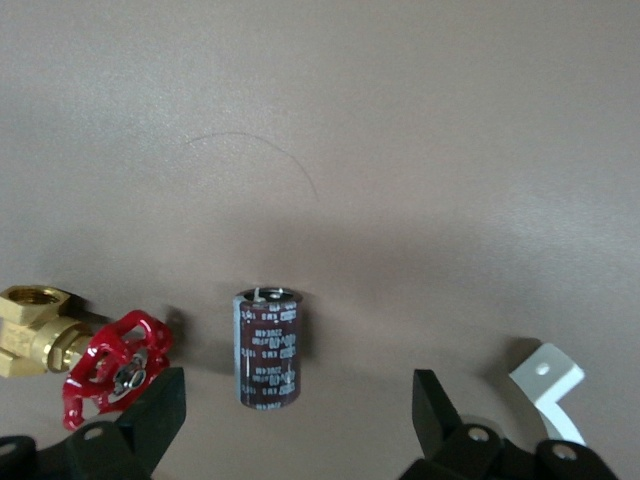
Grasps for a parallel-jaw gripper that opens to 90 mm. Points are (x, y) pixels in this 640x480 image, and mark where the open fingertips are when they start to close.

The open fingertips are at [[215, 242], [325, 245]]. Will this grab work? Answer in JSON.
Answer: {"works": false, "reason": "misses"}

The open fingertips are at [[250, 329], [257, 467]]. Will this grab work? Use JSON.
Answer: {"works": false, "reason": "finger_hits_object"}

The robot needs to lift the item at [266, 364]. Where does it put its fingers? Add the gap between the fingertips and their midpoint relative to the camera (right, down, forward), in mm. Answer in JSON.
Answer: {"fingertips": [[216, 337], [324, 338]], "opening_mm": 50, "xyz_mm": [-25, 44, 181]}

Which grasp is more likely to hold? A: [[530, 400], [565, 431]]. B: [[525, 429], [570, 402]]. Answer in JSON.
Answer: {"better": "B", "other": "finger_hits_object"}

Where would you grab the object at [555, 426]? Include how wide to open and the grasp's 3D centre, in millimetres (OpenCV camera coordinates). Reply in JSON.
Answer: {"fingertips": [[506, 414], [588, 357]], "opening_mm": 47, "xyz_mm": [108, 69, 186]}

